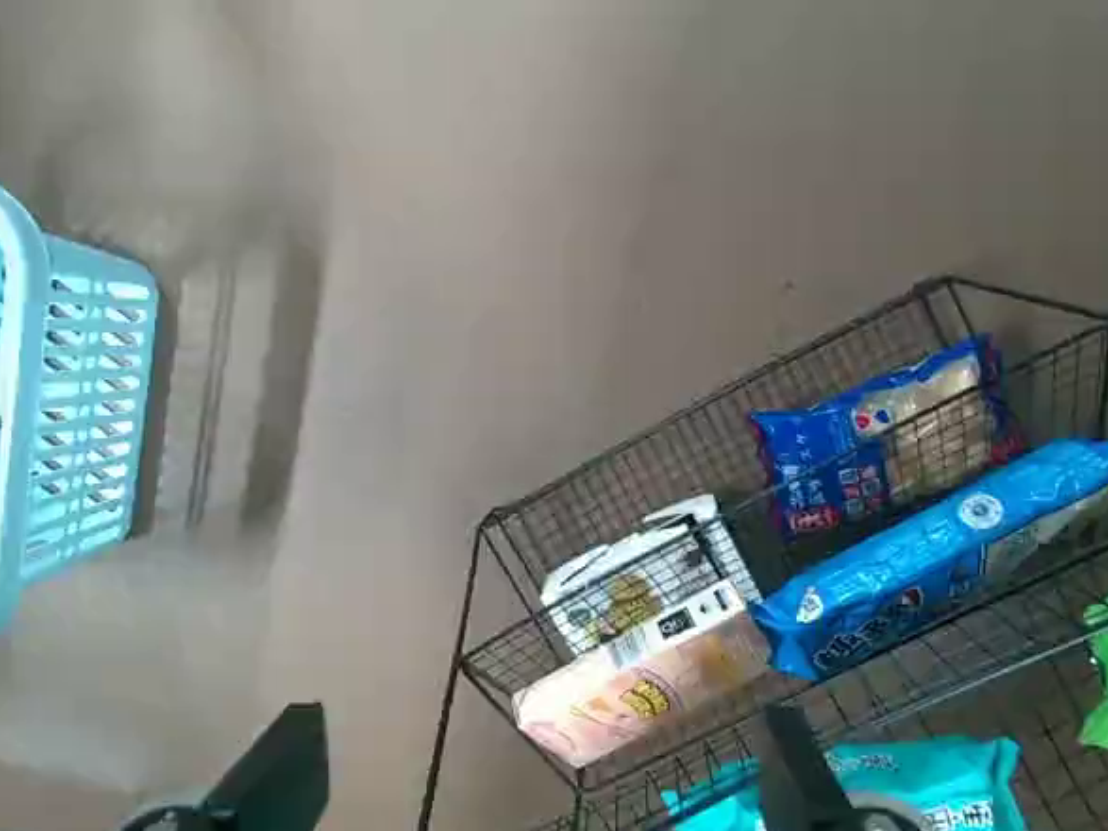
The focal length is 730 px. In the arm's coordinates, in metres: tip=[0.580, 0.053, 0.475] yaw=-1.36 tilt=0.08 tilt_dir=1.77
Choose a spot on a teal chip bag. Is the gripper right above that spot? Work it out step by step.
Teal chip bag: at (948, 782)
Spot straight below the gripper: (623, 457)
Error right in the image ≈ 0.120 m
Error up in the image ≈ -0.065 m
Image right, in the arm's axes = (cos(yaw), sin(yaw)) = (cos(-1.36), sin(-1.36)) = (0.209, -0.978)
Image up, in the arm's axes = (-sin(yaw), cos(yaw)) = (0.978, 0.209)
Move = error right × image right + error up × image up = 0.120 × (0.209, -0.978) + (-0.065) × (0.978, 0.209) = (-0.038, -0.131) m
Goal = tip + move = (0.580, 0.053) + (-0.038, -0.131) = (0.542, -0.078) m
Length of the move = √((-0.038)² + (-0.131)²) = 0.136 m
Lined up (within 0.02 m)? 0.136 ≥ 0.02, so no
